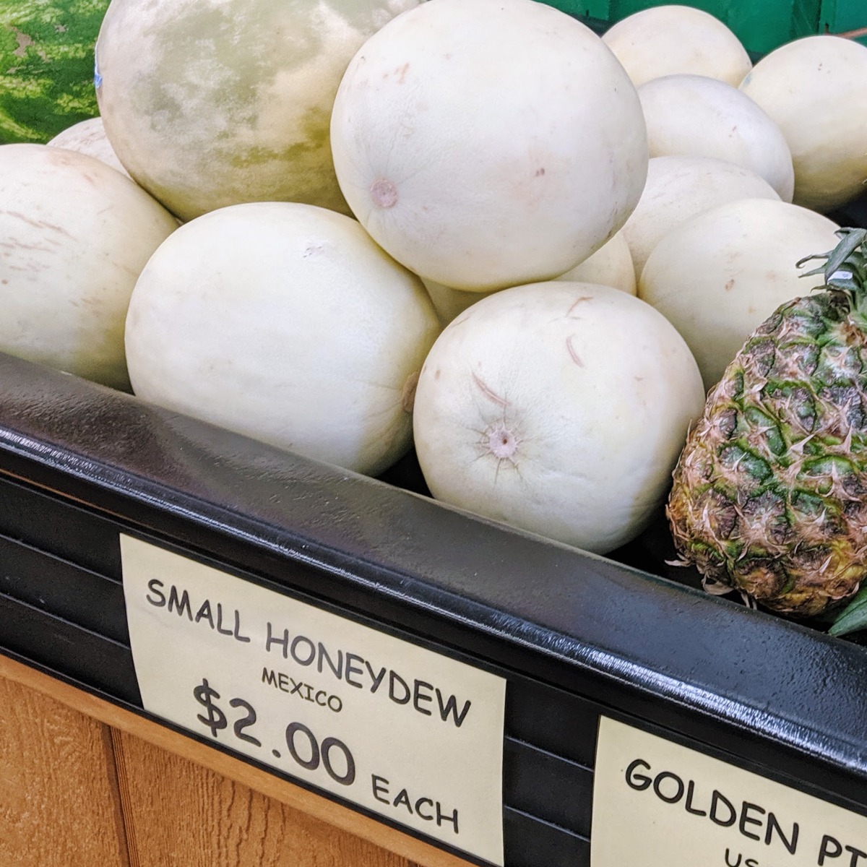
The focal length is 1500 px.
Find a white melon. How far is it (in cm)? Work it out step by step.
Pixel: (282, 332)
Endpoints: (139, 277), (415, 381)
Span in the image = sqrt((415 - 139)^2 + (381 - 277)^2) = 295 px
Real span: about 15.5 cm
Depth = focal length * real span / span in the image = 1500 * 15.5 / 295 = 78.8 cm
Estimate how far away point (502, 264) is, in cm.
77.8
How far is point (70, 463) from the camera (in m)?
0.716
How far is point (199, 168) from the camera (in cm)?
85.7
